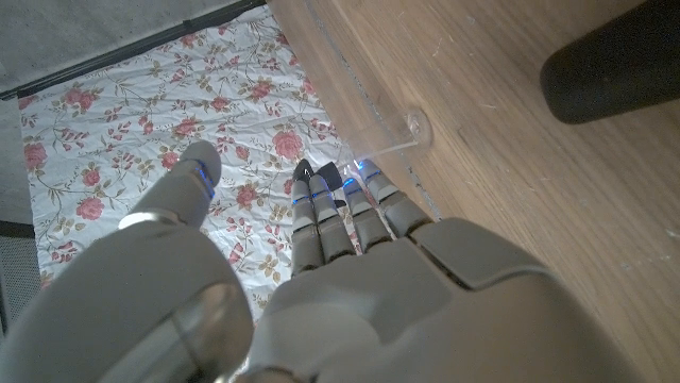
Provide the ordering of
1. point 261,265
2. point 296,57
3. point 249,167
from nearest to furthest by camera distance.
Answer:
point 261,265 → point 249,167 → point 296,57

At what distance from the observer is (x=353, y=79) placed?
0.423 metres

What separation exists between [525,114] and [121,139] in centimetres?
91.9

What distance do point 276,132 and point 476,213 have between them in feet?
1.829

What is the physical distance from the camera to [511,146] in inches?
7.75

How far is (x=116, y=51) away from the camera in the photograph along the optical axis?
788mm

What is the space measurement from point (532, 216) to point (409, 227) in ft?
0.582

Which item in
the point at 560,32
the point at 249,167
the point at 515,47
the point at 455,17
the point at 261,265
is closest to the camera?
the point at 560,32

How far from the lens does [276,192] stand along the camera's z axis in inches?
24.93

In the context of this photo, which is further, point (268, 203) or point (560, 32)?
point (268, 203)

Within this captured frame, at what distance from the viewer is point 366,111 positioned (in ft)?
1.425

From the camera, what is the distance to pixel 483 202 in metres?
0.255

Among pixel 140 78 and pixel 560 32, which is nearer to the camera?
pixel 560 32

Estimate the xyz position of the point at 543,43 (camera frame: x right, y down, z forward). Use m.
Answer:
(0.129, -0.087, 0.147)

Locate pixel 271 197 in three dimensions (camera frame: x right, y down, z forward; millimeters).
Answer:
(-166, 1, 626)

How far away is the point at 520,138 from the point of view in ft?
0.614

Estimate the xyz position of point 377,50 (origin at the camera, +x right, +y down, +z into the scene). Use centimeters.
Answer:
(5.7, -17.8, 31.5)

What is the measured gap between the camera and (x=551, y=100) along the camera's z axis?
0.463 feet

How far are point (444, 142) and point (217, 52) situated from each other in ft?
2.630

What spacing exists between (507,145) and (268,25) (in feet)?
2.807

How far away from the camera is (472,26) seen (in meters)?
0.184

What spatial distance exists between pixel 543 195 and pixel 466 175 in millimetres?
78

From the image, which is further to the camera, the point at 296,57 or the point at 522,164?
the point at 296,57
